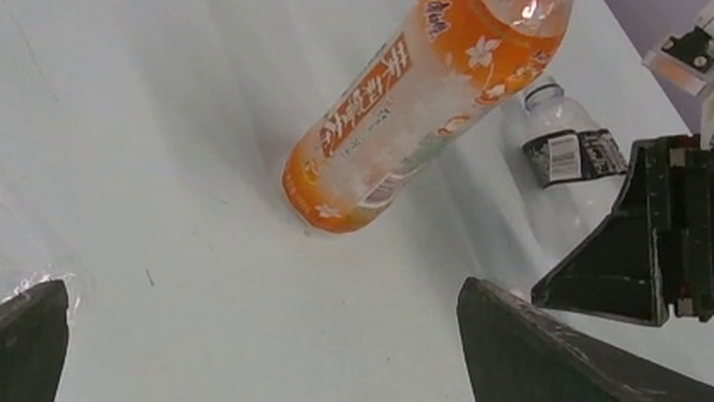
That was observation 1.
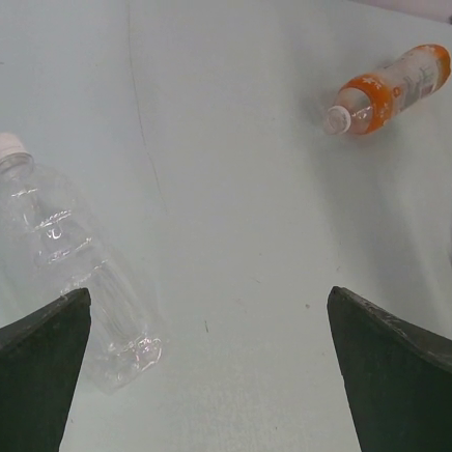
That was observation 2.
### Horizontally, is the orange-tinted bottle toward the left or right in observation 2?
right

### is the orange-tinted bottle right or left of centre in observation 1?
right

